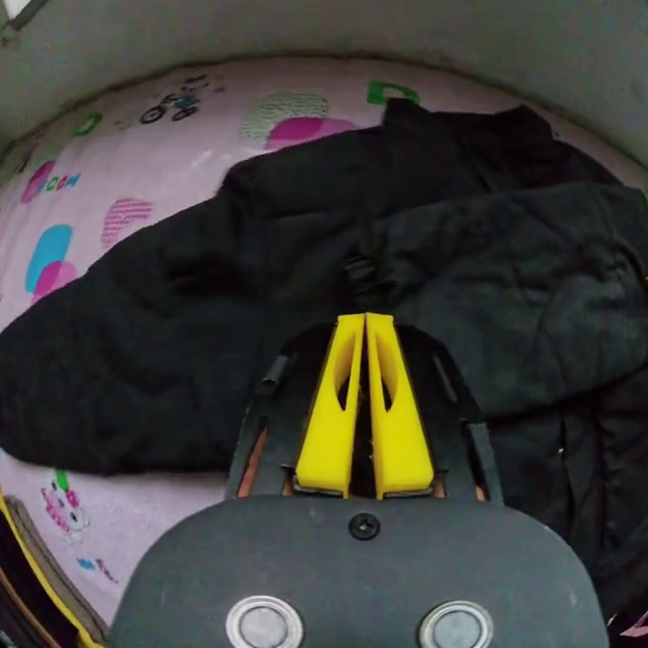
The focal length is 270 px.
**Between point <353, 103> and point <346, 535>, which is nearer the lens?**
point <346, 535>

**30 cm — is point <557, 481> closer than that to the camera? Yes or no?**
yes

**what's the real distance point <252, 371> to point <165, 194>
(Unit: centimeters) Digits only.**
22.7

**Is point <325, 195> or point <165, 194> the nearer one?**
point <325, 195>

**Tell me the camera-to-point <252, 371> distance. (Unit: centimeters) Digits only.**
16.7

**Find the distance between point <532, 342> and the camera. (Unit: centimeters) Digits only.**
14.1

